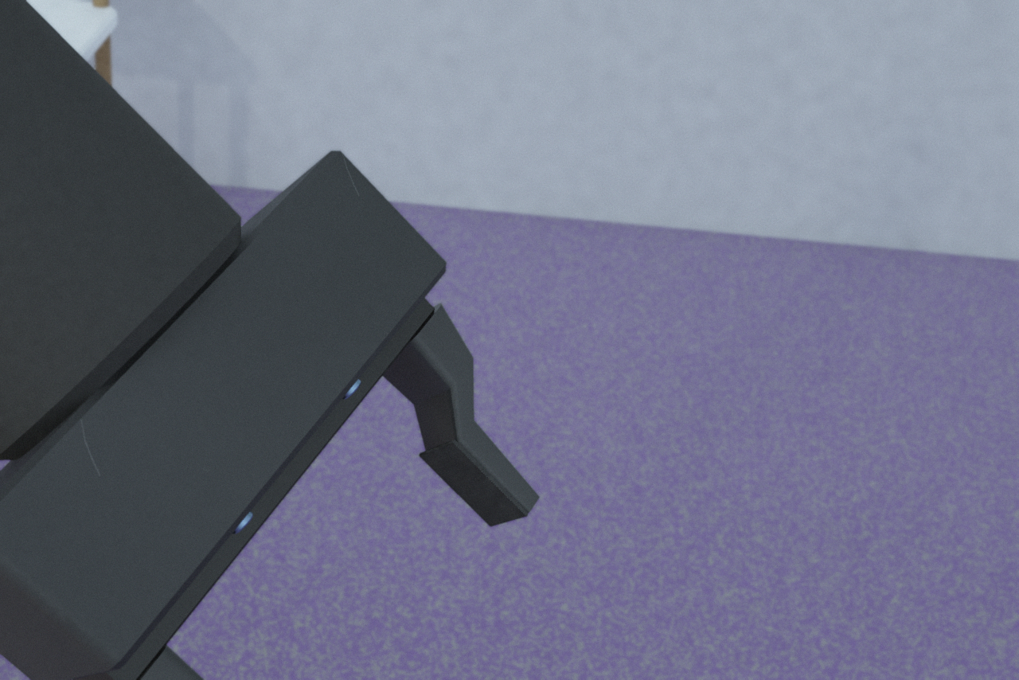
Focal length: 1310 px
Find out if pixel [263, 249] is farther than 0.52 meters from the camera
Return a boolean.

False

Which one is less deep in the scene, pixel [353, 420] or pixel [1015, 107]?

Pixel [353, 420].

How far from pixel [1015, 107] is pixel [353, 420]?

1.58 meters.

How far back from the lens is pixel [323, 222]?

0.25 meters.

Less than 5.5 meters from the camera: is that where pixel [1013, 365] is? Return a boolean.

True

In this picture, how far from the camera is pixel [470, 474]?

0.27 meters.

